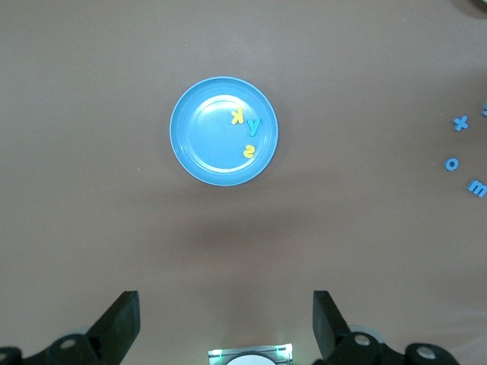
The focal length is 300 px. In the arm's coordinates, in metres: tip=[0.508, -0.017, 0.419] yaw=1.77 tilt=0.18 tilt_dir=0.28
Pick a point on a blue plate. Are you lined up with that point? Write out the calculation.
Blue plate: pixel (224, 132)
Where the gripper would land: (236, 160)
Gap right in the image ≈ -0.022 m
Gap up in the image ≈ 0.053 m
Image right, in the arm's axes = (cos(yaw), sin(yaw)) = (cos(1.77), sin(1.77)) = (-0.198, 0.980)
Image up, in the arm's axes = (-sin(yaw), cos(yaw)) = (-0.980, -0.198)
Move = gap right * image right + gap up * image up = -0.022 * (-0.198, 0.980) + 0.053 * (-0.980, -0.198) = (-0.048, -0.032) m
New position = tip + move = (0.508, -0.017) + (-0.048, -0.032) = (0.460, -0.049) m
Distance to move = sqrt((-0.048)^2 + (-0.032)^2) = 0.058 m
Lined up (within 0.02 m)? 0.058 >= 0.02, so no
